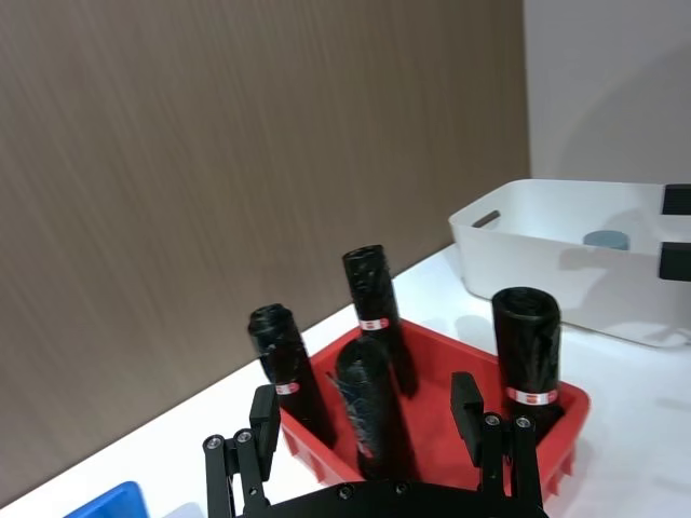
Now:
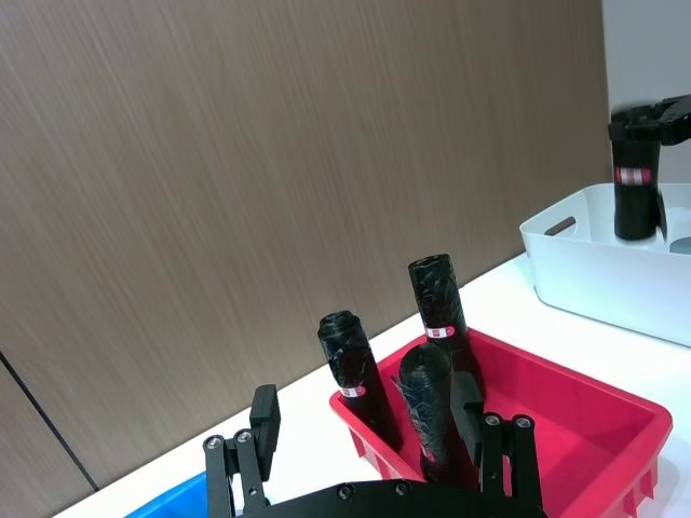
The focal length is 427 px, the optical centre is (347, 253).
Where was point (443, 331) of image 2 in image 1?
[377, 323]
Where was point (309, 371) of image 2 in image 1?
[237, 368]
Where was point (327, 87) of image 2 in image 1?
[257, 68]
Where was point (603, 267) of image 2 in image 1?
[526, 258]
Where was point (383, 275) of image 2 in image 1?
[315, 267]
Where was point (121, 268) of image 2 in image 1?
[15, 260]
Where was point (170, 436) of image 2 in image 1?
[78, 447]
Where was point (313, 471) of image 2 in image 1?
hidden
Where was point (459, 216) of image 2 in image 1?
[391, 207]
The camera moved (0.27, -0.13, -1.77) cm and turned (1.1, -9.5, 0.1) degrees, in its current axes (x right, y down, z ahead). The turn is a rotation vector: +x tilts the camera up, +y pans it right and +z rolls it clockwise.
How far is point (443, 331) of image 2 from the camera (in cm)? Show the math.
Same point in image 1: (377, 323)
Lens distortion: small
With the camera's turn undone = (377, 323) rotated by (-1.1, 9.5, -0.1) degrees = (450, 333)
Disparity in x = 450 - 443 = 7 px, too small to triangulate
Estimated depth ≈ 44.1 cm
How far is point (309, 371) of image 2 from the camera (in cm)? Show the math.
Same point in image 1: (237, 368)
Lens distortion: small
With the camera's turn undone = (237, 368) rotated by (-1.1, 9.5, -0.1) degrees = (310, 374)
Disparity in y = 374 - 371 = 3 px, too small to triangulate
Estimated depth ≈ 61.6 cm
